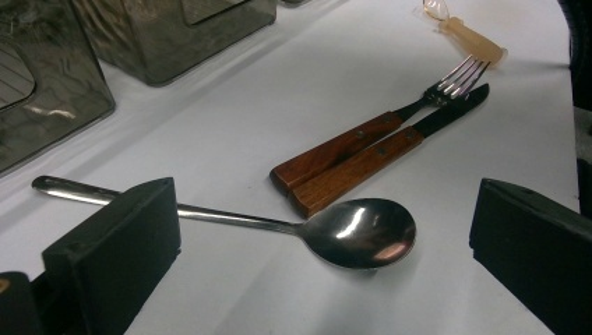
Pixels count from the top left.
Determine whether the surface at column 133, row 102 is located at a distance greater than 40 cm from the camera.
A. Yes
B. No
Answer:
B
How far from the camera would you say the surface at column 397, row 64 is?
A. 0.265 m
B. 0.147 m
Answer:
A
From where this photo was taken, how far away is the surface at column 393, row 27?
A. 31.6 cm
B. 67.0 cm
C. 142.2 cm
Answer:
A
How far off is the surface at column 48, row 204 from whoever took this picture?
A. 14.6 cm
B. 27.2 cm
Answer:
A
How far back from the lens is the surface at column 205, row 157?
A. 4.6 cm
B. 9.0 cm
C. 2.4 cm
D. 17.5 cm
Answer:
D
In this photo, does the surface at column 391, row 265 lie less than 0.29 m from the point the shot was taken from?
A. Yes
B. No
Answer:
A
